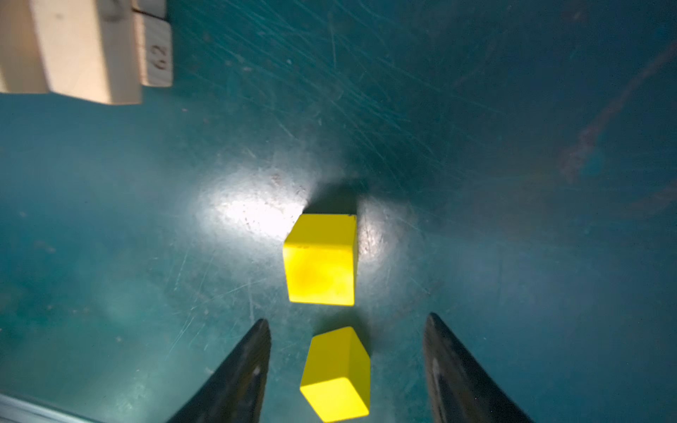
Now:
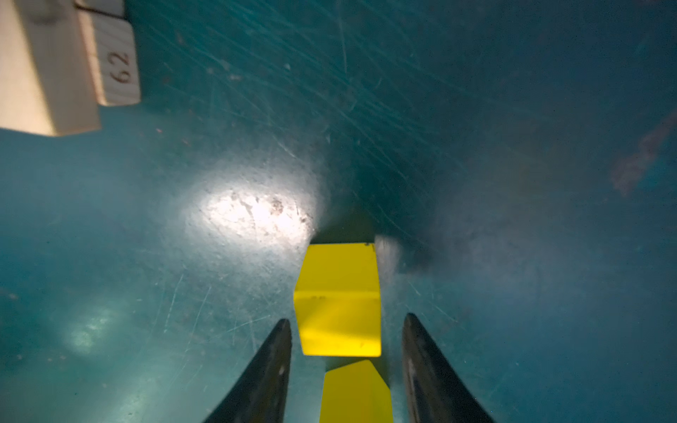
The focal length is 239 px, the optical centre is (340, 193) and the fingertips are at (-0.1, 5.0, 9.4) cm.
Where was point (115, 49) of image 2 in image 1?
[157, 43]
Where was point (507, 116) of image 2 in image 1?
[467, 108]
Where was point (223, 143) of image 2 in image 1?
[235, 123]
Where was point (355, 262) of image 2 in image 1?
[338, 226]
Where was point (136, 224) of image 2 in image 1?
[160, 189]
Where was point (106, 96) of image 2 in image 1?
[148, 78]
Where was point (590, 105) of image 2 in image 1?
[535, 102]
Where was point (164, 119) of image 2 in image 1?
[189, 101]
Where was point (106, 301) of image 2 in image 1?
[127, 259]
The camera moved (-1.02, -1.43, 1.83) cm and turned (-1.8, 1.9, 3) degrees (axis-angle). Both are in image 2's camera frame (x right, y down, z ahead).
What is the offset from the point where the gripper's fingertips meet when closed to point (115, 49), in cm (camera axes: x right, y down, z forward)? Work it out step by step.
Match in image 1: (157, 43)
Lens distortion: small
With the camera's turn undone = (157, 43) rotated by (1.8, -1.9, -3) degrees = (132, 39)
Shift in x = 132 - 115 = 17 px
Pixels from centre = 132 - 340 = -208 px
Depth = (focal length * move right - pixels from centre * move ahead) / shift = (239 * (-1.02) - (-208) * 1.83) / 17 = (-243.78 - (-380.64)) / 17 = 136.86 / 17 = 8.1 cm
Right of the camera ~ -7.7 cm
Down from the camera ~ -4.5 cm
Offset = (right, down, depth) - fingertips = (-7.7, -4.5, 8.1) - (-0.1, 5.0, 9.4) = (-7.6, -9.5, -1.3) cm
Between the fingers? no
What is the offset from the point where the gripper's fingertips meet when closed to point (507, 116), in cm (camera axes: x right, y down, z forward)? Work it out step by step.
Match in image 1: (467, 108)
Lens distortion: small
With the camera's turn undone = (467, 108) rotated by (1.8, -1.9, -3) degrees = (454, 95)
Shift in x = 454 - 507 = -53 px
Pixels from centre = 454 - 340 = 114 px
Depth = (focal length * move right - pixels from centre * move ahead) / shift = (239 * (-1.02) - 114 * 1.83) / (-53) = (-243.78 - 208.62) / (-53) = -452.4 / (-53) = 8.5 cm
Right of the camera ~ 6.0 cm
Down from the camera ~ -2.6 cm
Offset = (right, down, depth) - fingertips = (6.0, -2.6, 8.5) - (-0.1, 5.0, 9.4) = (6.1, -7.6, -0.9) cm
Between the fingers? no
